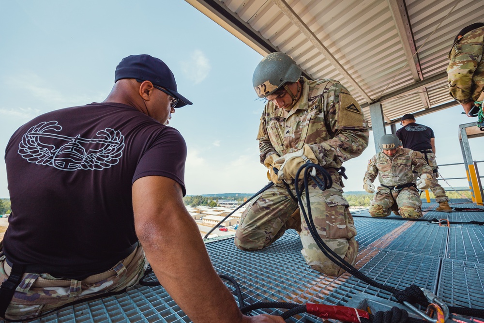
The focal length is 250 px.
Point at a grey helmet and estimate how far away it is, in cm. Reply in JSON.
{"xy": [274, 73], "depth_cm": 135.1}
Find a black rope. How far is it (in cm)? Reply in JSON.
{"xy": [237, 208], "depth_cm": 150.5}
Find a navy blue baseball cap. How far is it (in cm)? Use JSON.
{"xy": [150, 73], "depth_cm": 87.6}
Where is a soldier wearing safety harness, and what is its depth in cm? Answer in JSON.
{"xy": [300, 143], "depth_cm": 138.9}
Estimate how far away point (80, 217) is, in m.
0.652
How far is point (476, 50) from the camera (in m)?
1.238
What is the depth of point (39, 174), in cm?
64.4
